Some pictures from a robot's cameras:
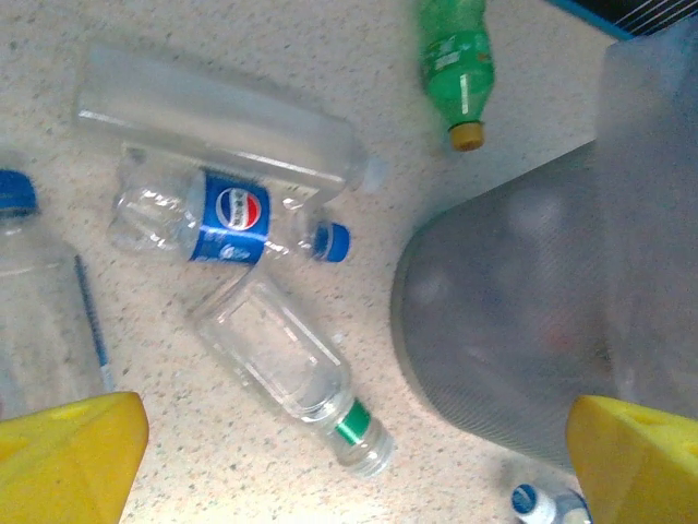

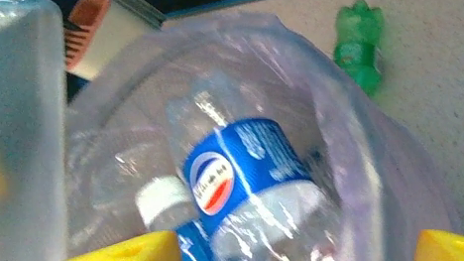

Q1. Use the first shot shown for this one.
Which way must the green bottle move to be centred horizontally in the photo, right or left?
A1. Left

